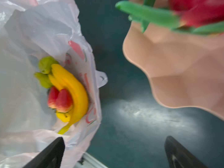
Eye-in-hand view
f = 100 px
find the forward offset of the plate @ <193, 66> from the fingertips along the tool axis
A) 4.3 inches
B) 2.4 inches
A)
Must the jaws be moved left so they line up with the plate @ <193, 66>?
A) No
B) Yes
A)
